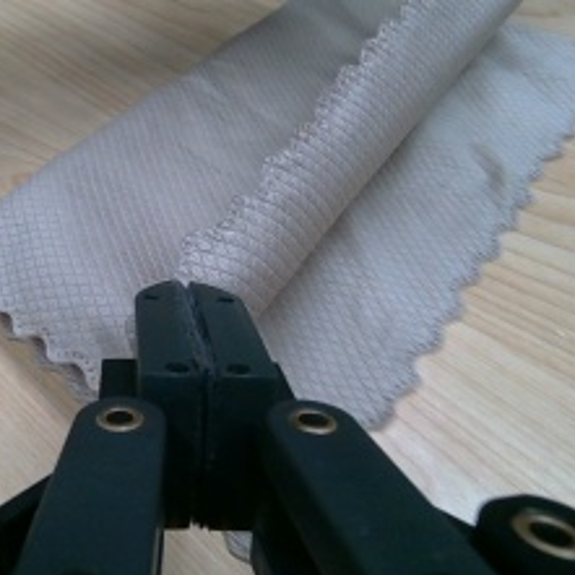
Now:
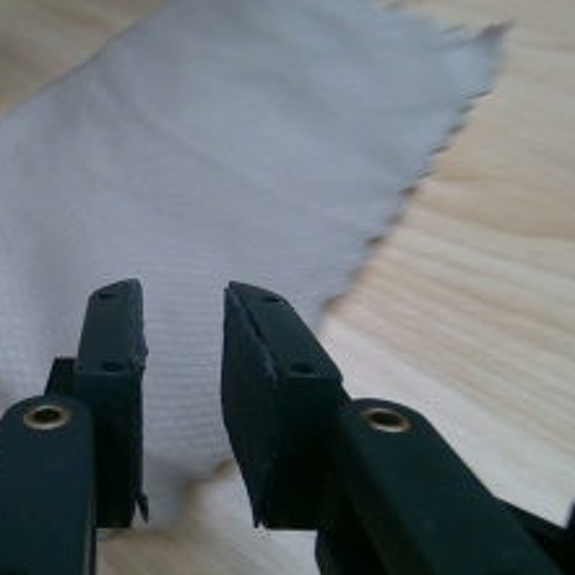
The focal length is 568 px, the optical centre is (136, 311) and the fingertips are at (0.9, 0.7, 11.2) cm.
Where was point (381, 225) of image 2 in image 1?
[493, 231]
